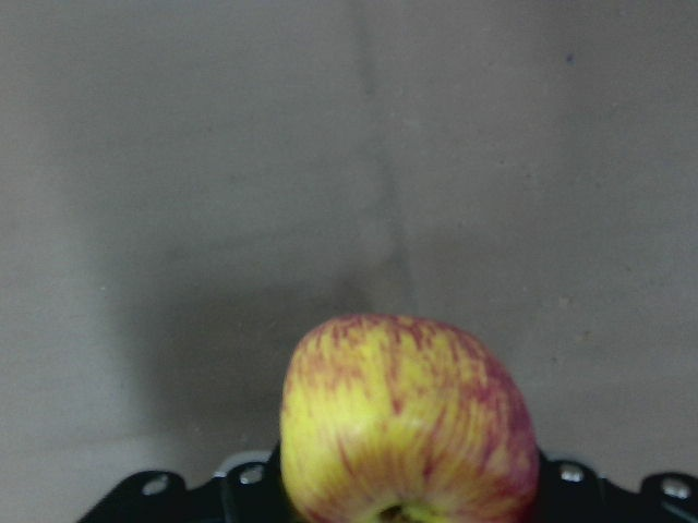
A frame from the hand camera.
Please give distance of pixel 238,473 from pixel 202,453. Give it in centimeters. No need to be exact. Digits only.
=> 6
Taking pixel 238,473 as the closer one, how much farther is pixel 519,29, in centimeters? No need to be exact. Digits only.
=> 3
Pixel 335,68 to pixel 325,362, how far, in centimeters? No need to be exact. Digits only.
=> 8
Please determine how far apart pixel 578,67 and pixel 519,29 are. Give it in centimeters. No need to be exact. Digits only.
=> 2
Let me know the depth of pixel 645,453. Give it in centimeters. No need to be exact. Digits only.
=> 16
I'm trying to tell which is farther from the camera, pixel 325,362 or pixel 202,453.
=> pixel 202,453
What is the distance between the camera and pixel 578,67, in centimeters? No need to be exact. Digits only.
=> 14
How far away does pixel 335,68 sit from the point where this was shot, in centimeters? No need to be exact. Digits only.
=> 14
